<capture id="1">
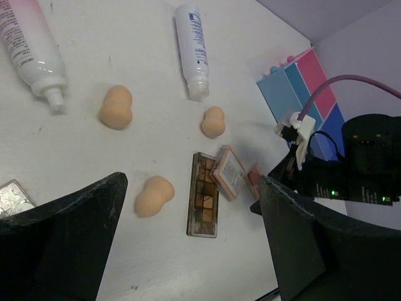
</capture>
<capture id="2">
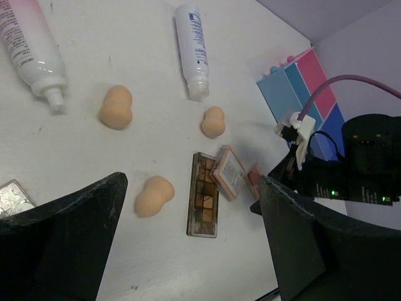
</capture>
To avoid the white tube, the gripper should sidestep right.
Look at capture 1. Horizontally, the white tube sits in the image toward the left.
